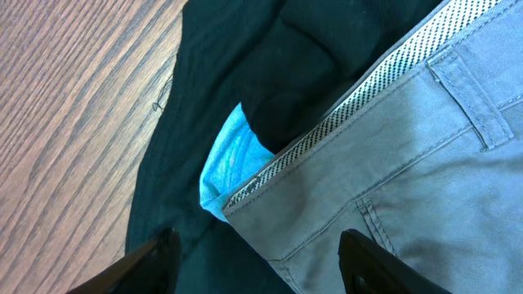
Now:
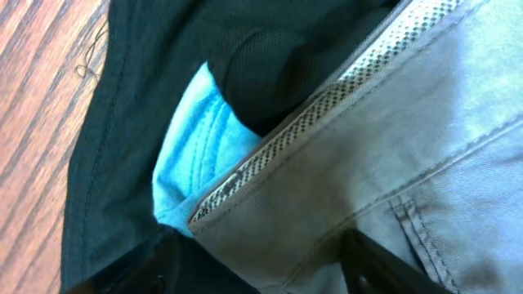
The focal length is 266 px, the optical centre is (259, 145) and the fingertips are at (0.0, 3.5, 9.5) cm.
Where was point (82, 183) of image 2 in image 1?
[148, 182]
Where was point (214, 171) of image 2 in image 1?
[240, 176]
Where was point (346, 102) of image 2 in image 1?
[326, 138]
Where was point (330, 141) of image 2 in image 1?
[317, 162]
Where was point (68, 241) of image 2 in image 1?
[133, 223]
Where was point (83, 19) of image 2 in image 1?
[154, 69]
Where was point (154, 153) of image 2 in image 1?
[202, 163]
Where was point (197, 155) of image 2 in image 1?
[229, 165]
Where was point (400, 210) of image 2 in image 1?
[362, 208]
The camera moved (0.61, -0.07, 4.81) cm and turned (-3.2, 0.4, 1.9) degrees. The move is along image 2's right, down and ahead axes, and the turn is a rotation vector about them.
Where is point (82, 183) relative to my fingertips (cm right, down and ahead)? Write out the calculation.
In image 1: (148, 182)
Lens distortion: small
Corrected for the turn = (148, 182) rotated by (3.2, -0.4, -1.9) degrees = (148, 171)
Shift in x = 148 - 82 = 66 px
Pixels from centre = 148 - 259 = -111 px
Depth = (focal length * move right - pixels from centre * move ahead) / shift = (266 * 0.61 - (-111) * 4.81) / 66 = (162.26 - (-533.91)) / 66 = 696.17 / 66 = 10.5 cm
Right of the camera = (x - centre x) * depth / focal length = (82 - 259) * 10.5 / 266 = -7.0 cm
Down from the camera = (y - centre y) * depth / focal length = (183 - 145) * 10.5 / 266 = 1.5 cm
From the fingertips = (right, down, depth) - fingertips = (-7.0, 1.5, 10.5) - (0.0, 3.5, 9.5) = (-7.0, -2.0, 1.0) cm
Between the fingers? no
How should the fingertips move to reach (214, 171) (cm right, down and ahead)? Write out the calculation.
In image 1: (240, 176)
Lens distortion: small
Corrected for the turn = (240, 176) rotated by (3.2, -0.4, -1.9) degrees = (239, 162)
Shift in x = 239 - 214 = 25 px
Pixels from centre = 239 - 259 = -20 px
Depth = (focal length * move right - pixels from centre * move ahead) / shift = (266 * 0.61 - (-20) * 4.81) / 25 = (162.26 - (-96.2)) / 25 = 258.46 / 25 = 10.3 cm
Right of the camera = (x - centre x) * depth / focal length = (214 - 259) * 10.3 / 266 = -1.7 cm
Down from the camera = (y - centre y) * depth / focal length = (171 - 145) * 10.3 / 266 = 1.0 cm
From the fingertips = (right, down, depth) - fingertips = (-1.7, 1.0, 10.3) - (0.0, 3.5, 9.5) = (-1.7, -2.5, 0.8) cm
Between the fingers? no
